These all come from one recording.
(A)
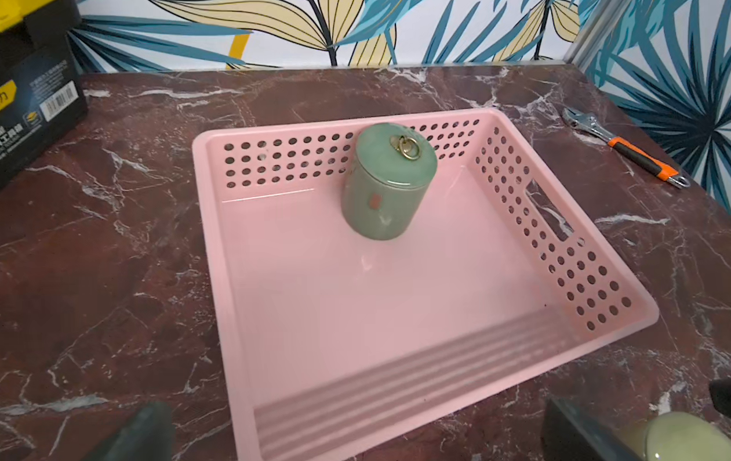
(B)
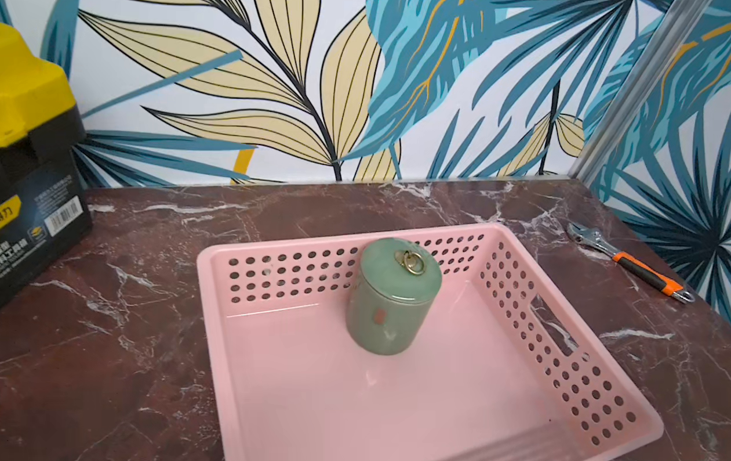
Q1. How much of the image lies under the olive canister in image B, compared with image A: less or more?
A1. Less

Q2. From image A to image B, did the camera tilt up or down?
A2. Up

